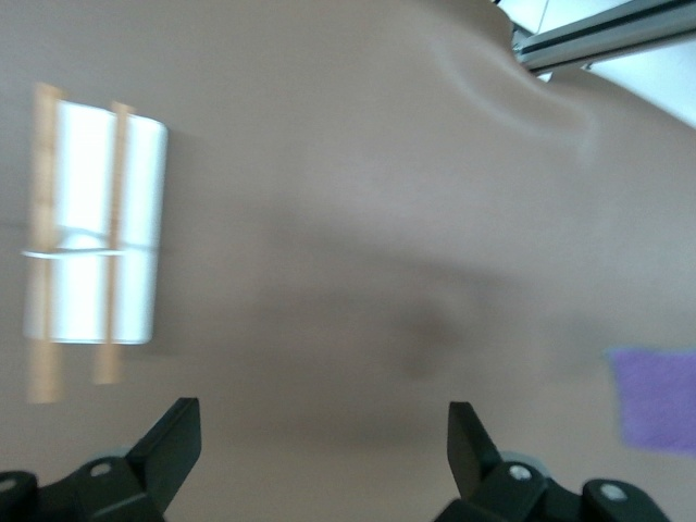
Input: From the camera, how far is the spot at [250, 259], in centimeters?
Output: 49.6
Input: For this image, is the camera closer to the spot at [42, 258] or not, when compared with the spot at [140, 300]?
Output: yep
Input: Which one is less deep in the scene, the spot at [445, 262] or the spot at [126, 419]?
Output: spot at [126, 419]
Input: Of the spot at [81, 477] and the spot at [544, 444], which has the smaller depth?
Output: spot at [81, 477]
